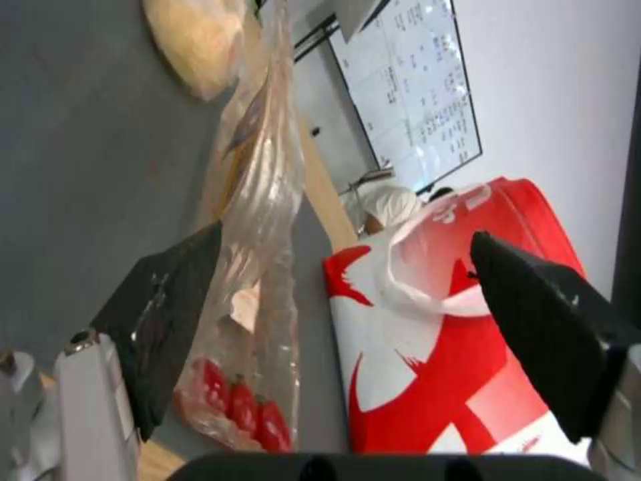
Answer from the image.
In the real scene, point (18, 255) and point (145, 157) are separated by 101mm, point to point.
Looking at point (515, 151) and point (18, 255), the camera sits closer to point (18, 255).
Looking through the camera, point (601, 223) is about 3546mm away.
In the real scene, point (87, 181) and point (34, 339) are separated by 71mm, point to point.
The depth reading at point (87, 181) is 174mm.
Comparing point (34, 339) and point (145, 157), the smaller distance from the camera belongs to point (34, 339).
